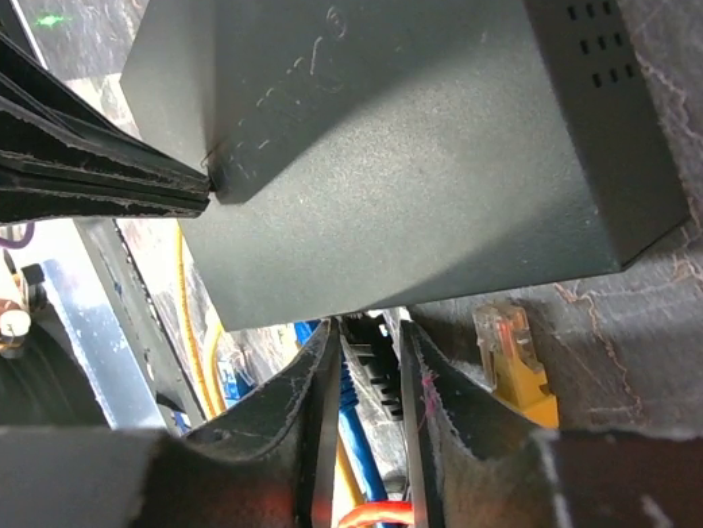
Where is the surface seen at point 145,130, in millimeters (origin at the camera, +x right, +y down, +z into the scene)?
(-73, -47, 190)

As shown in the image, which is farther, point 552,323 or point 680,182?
point 552,323

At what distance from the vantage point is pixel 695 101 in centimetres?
7.6

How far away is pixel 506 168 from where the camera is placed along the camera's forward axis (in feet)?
0.25

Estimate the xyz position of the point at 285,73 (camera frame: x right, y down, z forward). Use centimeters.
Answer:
(-1.4, -4.0, 11.2)

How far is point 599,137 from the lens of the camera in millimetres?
70

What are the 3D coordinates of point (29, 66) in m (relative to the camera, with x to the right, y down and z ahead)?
(-0.087, -0.053, 0.146)

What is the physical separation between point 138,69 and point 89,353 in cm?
60.8

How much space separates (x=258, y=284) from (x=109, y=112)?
195 mm

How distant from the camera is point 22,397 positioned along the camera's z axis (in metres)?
0.84

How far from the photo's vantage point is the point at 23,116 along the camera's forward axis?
11.5cm

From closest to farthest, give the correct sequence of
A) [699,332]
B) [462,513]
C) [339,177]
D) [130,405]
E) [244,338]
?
[462,513], [699,332], [339,177], [244,338], [130,405]

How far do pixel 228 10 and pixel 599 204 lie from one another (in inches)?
3.72

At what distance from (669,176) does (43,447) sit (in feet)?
0.28

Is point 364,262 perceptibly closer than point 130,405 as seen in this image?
Yes

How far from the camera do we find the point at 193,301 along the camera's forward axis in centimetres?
30.1

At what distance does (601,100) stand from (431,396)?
5.7cm

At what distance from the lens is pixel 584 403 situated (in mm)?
112

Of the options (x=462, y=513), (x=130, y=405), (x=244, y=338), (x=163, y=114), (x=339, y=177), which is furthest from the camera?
(x=130, y=405)

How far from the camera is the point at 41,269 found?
30.59 inches

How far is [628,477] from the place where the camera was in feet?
0.10

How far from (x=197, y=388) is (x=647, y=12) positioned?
34.1 cm

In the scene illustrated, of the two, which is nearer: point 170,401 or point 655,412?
point 655,412
